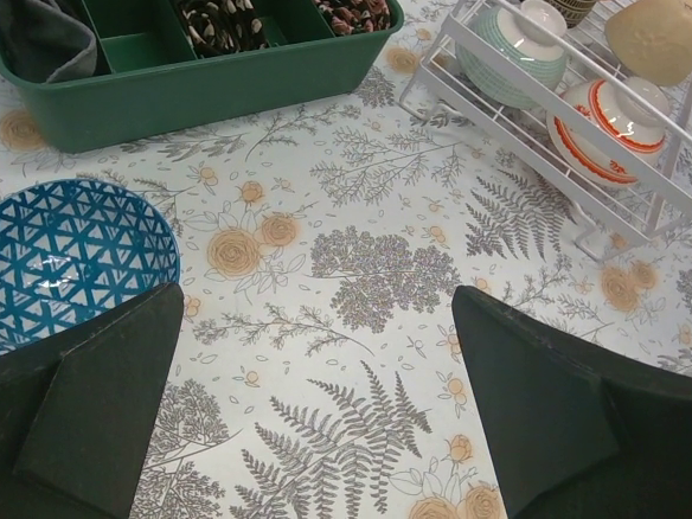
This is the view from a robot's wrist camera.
Operator: If the robot picked up the dish rack at pixel (668,196), which horizontal direction would it need to carry it to reach the blue bowl at pixel (65,249)?
Robot: Left
Operator: Advancing 4.4 centimetres: do the gripper fingertips pass the blue bowl at pixel (65,249)?
Robot: Nope
